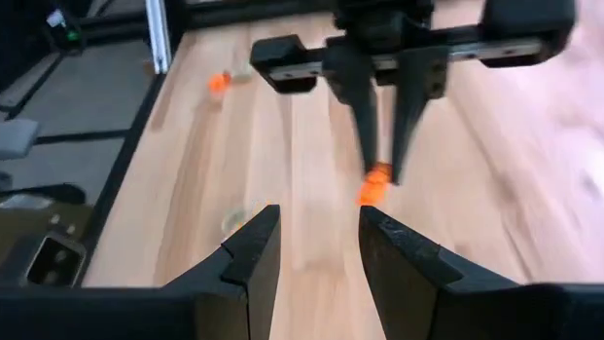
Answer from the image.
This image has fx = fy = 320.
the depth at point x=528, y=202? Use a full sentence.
Looking through the camera, point x=528, y=202 is about 27.1 cm away.
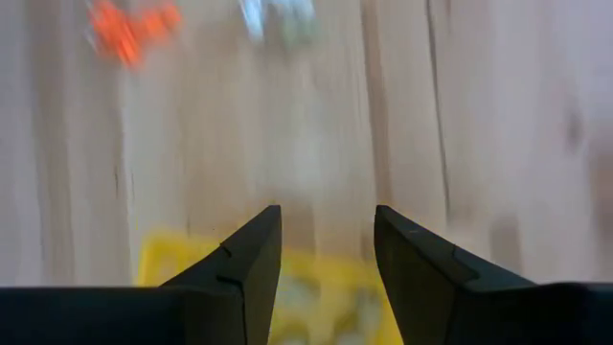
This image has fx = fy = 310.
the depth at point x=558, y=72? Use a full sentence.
Looking through the camera, point x=558, y=72 is about 19.7 cm away.
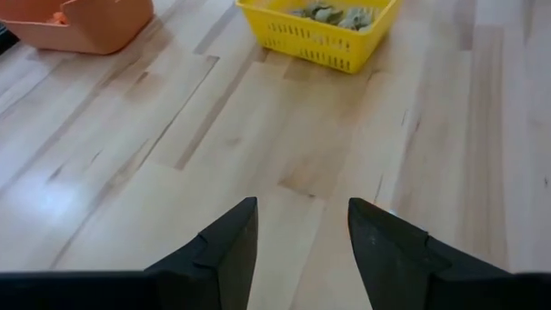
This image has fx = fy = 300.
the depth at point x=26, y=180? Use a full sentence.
Looking through the camera, point x=26, y=180 is about 28.9 cm away.
